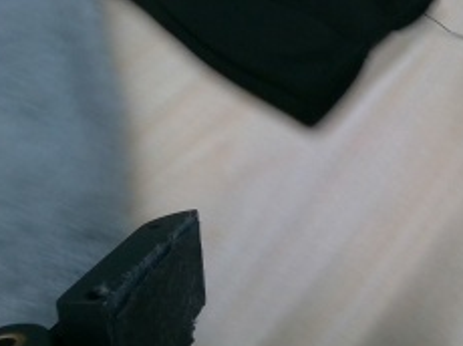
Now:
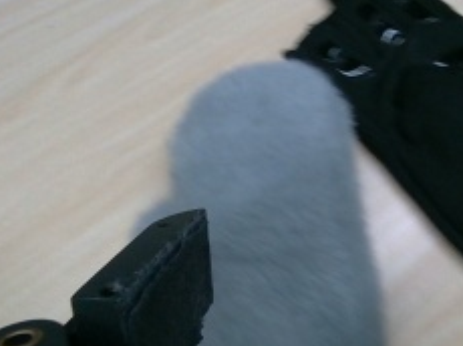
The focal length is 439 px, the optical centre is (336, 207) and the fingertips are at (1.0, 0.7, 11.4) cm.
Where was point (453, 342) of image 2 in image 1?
[214, 152]
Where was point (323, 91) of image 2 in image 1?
out of view
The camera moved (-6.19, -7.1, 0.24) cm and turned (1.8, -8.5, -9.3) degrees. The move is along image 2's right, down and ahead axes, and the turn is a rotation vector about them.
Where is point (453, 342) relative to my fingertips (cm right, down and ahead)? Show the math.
In image 1: (214, 152)
Lens distortion: small
Without the rotation = (214, 152) rotated by (-1.8, 8.5, 9.3) degrees = (291, 154)
Shift in y = 154 - 342 = -188 px
Pixels from centre = 154 - 207 = -53 px
Depth = (focal length · move down - pixels from centre · move ahead) / shift = (439 · (-7.1) - (-53) · 0.24) / (-188) = (-3116.9 - (-12.72)) / (-188) = -3104.18 / (-188) = 16.5 cm
Right of the camera = (x - centre x) · depth / focal length = (453 - 336) · 16.5 / 439 = 4.4 cm
Down from the camera = (y - centre y) · depth / focal length = (342 - 207) · 16.5 / 439 = 5.1 cm
Offset = (right, down, depth) - fingertips = (4.4, 5.1, 16.5) - (1.0, 0.7, 11.4) = (3.4, 4.4, 5.1) cm
If I closed now, would that point be between the fingertips? no
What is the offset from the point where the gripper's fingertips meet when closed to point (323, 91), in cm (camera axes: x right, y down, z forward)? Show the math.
In image 1: out of view, so can't triangulate
Estimated depth ≈ 20.9 cm
Right of the camera = (x - centre x) · depth / focal length = (323 - 336) · 20.9 / 439 = -0.6 cm
Down from the camera = (y - centre y) · depth / focal length = (91 - 207) · 20.9 / 439 = -5.5 cm
Offset = (right, down, depth) - fingertips = (-0.6, -5.5, 20.9) - (1.0, 0.7, 11.4) = (-1.6, -6.2, 9.5) cm
If I closed now, would that point be between the fingertips? no
